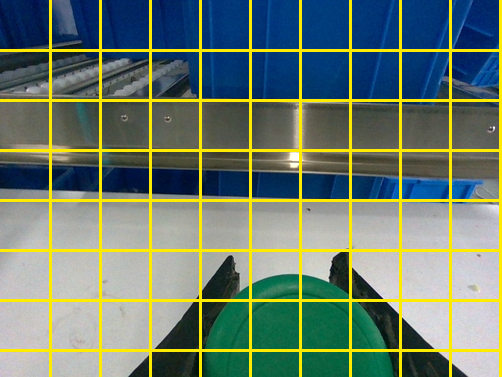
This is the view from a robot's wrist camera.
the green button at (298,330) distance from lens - 66 mm.
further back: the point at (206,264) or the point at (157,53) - The point at (157,53).
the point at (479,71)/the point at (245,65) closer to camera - The point at (245,65).
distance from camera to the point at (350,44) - 360 mm.
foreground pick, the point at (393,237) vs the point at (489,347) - The point at (489,347).
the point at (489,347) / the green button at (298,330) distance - 385 mm.
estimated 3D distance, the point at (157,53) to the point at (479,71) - 716 mm.
